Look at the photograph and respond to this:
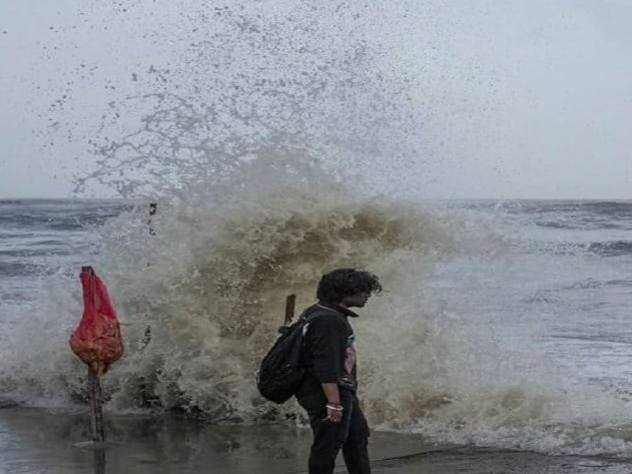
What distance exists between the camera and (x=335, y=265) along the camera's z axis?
35.4 feet

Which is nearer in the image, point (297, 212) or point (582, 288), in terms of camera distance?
point (297, 212)

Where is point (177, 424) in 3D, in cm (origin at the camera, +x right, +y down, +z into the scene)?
(-112, 152, 957)

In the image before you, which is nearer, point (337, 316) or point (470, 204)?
point (337, 316)

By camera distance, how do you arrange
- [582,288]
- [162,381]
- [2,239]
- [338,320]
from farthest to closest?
[2,239], [582,288], [162,381], [338,320]

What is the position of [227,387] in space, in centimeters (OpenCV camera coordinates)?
(-75, 127, 995)

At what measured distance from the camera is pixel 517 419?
872cm

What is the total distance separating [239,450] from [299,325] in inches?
94.7

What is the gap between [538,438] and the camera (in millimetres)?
8152

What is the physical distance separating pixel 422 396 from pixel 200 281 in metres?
2.39

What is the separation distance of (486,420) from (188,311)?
3.05 m

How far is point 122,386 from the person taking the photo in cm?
1044

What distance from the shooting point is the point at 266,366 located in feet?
20.4

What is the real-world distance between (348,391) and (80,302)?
19.5 ft

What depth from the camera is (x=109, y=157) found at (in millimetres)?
11040

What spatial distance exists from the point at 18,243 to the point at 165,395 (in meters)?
26.3

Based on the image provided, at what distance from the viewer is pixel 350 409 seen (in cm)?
627

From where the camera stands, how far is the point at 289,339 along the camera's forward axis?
620cm

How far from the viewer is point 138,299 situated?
420 inches

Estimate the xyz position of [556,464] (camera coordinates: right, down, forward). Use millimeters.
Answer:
(1528, 1448, 7363)

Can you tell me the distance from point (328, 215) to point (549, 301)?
698 centimetres

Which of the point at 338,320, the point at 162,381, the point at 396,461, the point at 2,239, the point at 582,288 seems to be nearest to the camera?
the point at 338,320

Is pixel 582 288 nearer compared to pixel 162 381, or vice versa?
pixel 162 381
